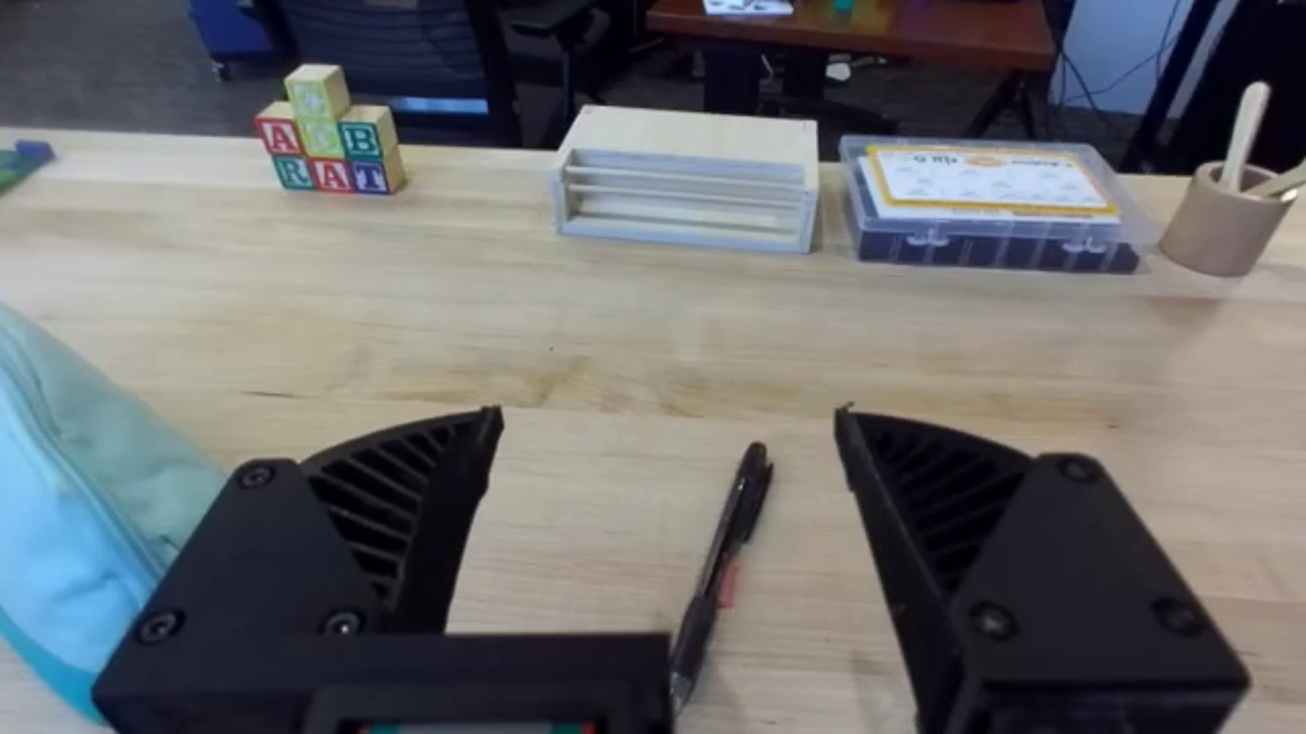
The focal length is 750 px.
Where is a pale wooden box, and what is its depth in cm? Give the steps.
Location: (664, 176)
Edge pixels: (552, 169), (816, 188)
Size in the image = √((816 - 552)² + (188 - 169)²) = 265 px
Physical size ≈ 18.1 cm
Distance = focal length × physical size / size in the image = 750 × 18.1 / 265 = 51.2 cm
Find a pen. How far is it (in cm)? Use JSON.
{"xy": [737, 522], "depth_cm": 34.4}
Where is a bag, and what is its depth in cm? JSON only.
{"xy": [111, 488], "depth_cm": 26.3}
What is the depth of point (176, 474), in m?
0.295
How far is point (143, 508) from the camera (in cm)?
26.5
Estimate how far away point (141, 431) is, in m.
0.306
